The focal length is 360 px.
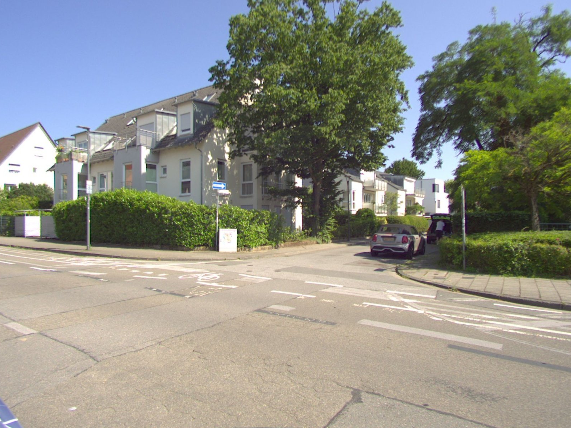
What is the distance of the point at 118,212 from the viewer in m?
18.1

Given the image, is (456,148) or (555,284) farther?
(456,148)

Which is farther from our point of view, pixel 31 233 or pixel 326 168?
pixel 31 233

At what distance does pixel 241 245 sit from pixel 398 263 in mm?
6786

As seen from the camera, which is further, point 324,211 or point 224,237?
point 324,211

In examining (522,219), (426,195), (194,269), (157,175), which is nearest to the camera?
(194,269)

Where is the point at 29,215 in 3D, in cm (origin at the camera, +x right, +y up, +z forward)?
(-2100, -10, 2802)

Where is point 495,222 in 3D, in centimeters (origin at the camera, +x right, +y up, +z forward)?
(851, -31, 1504)

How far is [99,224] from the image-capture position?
19.1 meters

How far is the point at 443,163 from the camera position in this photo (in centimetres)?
2637

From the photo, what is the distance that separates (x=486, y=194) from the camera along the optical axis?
1415 cm

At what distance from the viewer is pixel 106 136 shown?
104 feet

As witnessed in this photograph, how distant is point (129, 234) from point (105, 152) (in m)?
15.0

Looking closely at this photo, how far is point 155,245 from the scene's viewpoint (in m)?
17.1

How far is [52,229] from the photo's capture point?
23.2 meters

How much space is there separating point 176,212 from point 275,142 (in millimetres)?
5554

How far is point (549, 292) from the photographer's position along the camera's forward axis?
770 cm

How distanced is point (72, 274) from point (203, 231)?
6.66m

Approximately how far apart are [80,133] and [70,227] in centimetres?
1302

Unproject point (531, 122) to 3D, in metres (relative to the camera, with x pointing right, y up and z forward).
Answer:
(15.98, 5.78, 24.21)

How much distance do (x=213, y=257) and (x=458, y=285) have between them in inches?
361

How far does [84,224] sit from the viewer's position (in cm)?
1998

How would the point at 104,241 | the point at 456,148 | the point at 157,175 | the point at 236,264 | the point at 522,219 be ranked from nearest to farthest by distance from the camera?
the point at 236,264, the point at 522,219, the point at 104,241, the point at 456,148, the point at 157,175
